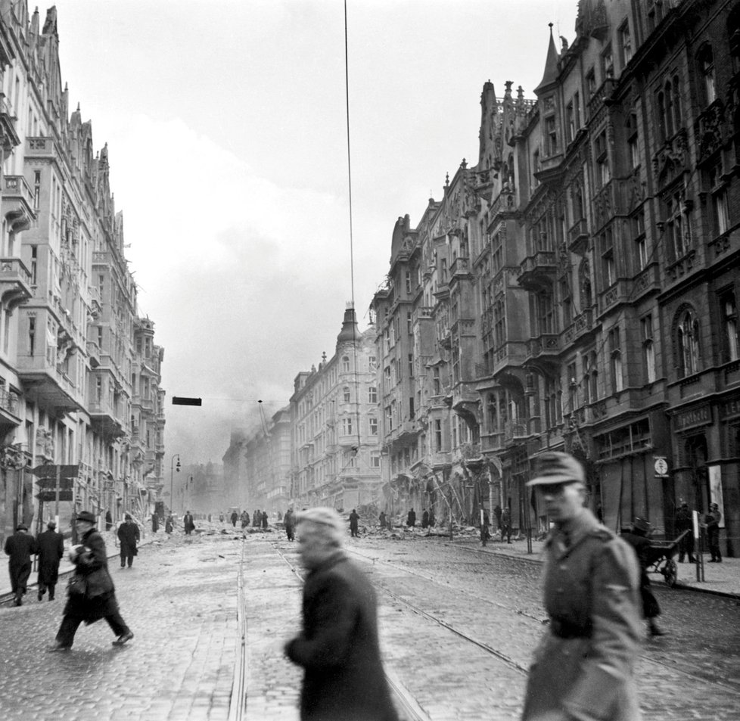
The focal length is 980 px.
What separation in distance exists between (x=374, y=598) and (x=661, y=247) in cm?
2855

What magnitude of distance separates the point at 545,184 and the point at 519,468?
13960 mm

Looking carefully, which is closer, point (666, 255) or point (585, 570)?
point (585, 570)

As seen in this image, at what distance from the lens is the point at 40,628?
14.6 m

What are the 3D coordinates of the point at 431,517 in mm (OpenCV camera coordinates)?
(3843, 9809, 60906)

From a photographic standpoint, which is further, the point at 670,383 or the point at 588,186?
the point at 588,186

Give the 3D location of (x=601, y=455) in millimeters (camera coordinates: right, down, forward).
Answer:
(8603, 3536, 36250)

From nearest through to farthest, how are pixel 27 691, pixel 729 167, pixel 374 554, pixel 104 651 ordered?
pixel 27 691, pixel 104 651, pixel 729 167, pixel 374 554

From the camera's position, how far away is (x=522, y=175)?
47250 millimetres

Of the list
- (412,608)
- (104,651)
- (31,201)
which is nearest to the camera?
(104,651)

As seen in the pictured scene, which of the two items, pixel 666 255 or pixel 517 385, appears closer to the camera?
pixel 666 255

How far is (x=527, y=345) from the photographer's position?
44.9m

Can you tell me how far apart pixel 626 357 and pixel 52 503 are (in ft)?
100

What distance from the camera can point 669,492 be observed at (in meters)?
30.6

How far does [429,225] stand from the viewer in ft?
240

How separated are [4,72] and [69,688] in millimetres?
34355

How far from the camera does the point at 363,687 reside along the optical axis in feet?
14.1

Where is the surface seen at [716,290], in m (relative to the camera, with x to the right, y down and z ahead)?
(9.75, -1.96, 27.45)

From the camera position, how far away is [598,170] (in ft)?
121

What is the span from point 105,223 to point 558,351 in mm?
40708

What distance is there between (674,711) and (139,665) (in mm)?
5712

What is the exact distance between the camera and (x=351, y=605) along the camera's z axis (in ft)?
14.5

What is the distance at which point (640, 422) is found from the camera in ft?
106
